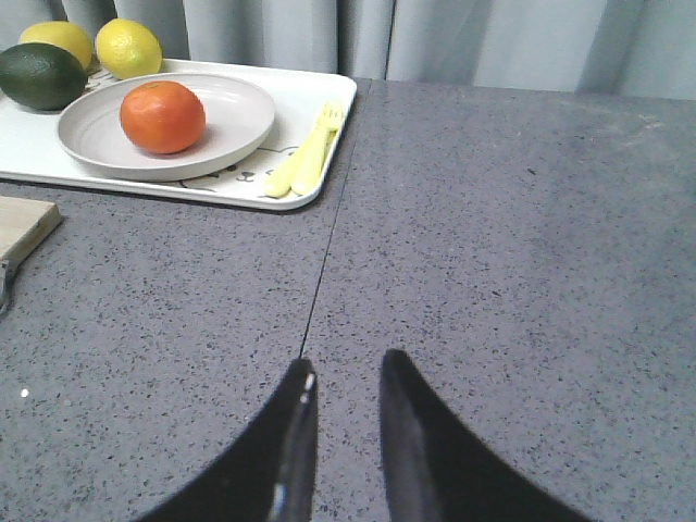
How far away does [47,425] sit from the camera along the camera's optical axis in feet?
0.95

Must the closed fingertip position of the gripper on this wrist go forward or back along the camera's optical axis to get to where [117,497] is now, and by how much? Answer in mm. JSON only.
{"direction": "forward", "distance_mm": 143}

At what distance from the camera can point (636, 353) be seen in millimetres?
334

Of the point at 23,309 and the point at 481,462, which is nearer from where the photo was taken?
the point at 481,462

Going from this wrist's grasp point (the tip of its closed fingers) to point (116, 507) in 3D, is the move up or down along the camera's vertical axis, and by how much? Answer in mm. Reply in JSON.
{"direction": "down", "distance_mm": 91}

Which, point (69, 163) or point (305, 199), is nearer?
point (305, 199)

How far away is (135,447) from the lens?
0.917ft

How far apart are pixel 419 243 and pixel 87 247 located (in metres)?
0.25

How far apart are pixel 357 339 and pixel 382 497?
0.326 feet

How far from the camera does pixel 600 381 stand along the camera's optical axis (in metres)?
0.32

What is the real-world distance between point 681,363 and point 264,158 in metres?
0.36

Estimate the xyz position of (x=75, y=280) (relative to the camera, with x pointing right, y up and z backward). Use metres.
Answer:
(-0.187, -0.022, -0.374)

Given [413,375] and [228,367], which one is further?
[228,367]

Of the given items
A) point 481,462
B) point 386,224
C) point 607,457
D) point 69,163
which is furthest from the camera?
point 69,163

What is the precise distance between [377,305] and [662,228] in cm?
25.2

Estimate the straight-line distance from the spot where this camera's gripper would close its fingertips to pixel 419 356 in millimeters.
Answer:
219

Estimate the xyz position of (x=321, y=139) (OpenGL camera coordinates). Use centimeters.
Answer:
(-2.2, 10.4, -51.0)

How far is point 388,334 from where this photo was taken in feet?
1.12

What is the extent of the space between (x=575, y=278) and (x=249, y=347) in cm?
23.5

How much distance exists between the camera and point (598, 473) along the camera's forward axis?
0.898 feet

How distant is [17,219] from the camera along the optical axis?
0.40 metres

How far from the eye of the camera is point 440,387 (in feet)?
1.02

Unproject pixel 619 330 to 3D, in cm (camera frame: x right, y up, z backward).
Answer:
(17.8, -5.3, -34.9)

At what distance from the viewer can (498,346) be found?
33.6 centimetres

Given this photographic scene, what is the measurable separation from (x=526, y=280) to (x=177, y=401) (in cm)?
24.7

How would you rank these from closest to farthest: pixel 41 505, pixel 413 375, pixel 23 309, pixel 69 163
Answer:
pixel 413 375, pixel 41 505, pixel 23 309, pixel 69 163

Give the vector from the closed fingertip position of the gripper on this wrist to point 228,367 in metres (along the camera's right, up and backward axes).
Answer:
(-0.072, -0.038, -0.202)
